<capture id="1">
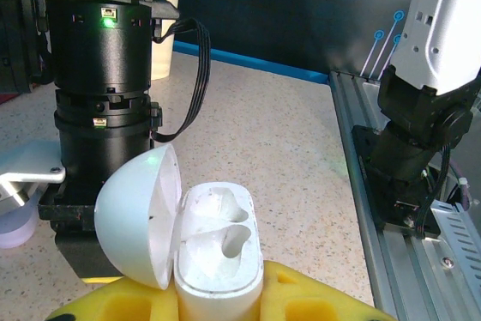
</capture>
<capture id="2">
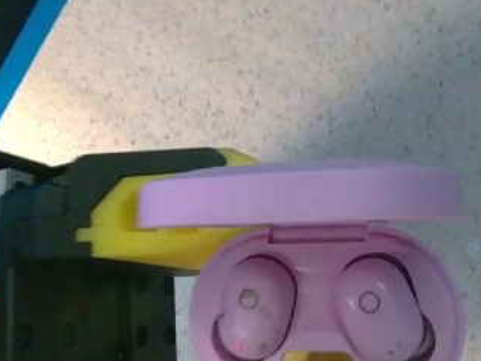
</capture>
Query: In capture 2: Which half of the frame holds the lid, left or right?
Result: right
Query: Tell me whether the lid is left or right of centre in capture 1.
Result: left
